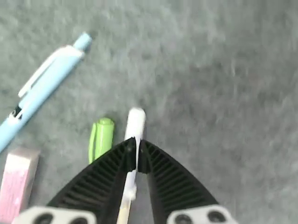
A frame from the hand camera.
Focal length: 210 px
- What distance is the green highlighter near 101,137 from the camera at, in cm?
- 14.5 cm
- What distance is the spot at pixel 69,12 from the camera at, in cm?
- 13.2 cm
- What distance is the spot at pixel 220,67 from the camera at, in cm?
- 14.4 cm
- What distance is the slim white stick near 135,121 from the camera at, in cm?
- 14.6 cm
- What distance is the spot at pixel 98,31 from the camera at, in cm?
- 13.6 cm
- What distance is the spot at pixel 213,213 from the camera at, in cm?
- 7.6 cm
